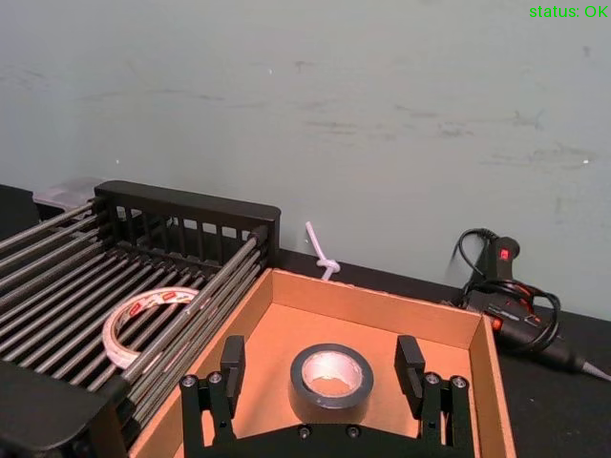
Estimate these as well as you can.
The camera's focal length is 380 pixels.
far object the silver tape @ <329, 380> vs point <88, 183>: point <88, 183>
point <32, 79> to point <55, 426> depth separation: 36.9 cm
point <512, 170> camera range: 35.6 cm
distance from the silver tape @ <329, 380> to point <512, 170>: 25.7 cm
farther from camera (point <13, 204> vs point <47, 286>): point <13, 204>
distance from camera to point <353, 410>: 24.7 cm
